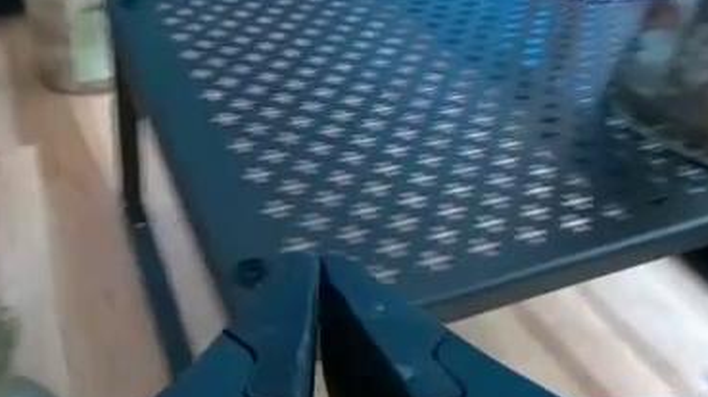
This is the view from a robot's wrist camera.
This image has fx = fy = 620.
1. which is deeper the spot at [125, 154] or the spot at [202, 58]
spot at [125, 154]
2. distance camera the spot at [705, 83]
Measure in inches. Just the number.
8.4
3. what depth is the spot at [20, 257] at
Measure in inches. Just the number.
12.6
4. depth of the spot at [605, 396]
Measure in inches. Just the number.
12.4
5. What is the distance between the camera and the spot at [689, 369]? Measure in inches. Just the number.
13.3
